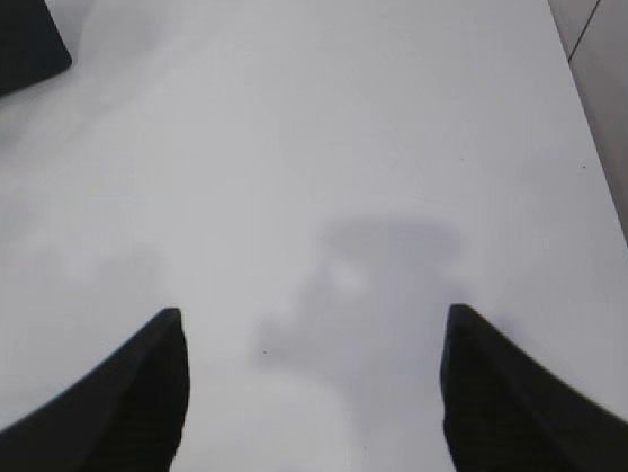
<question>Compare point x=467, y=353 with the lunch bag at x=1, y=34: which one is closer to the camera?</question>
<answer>Point x=467, y=353, it seems.</answer>
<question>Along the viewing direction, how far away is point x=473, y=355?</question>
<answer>That's 101mm.</answer>
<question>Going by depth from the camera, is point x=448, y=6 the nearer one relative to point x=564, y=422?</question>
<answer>No.</answer>
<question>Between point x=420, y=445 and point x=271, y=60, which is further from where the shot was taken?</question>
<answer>The farther one is point x=271, y=60.</answer>
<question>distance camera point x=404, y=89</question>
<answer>The camera is 530mm from point x=404, y=89.</answer>
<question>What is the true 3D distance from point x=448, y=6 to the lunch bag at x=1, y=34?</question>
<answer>My estimate is 444mm.</answer>
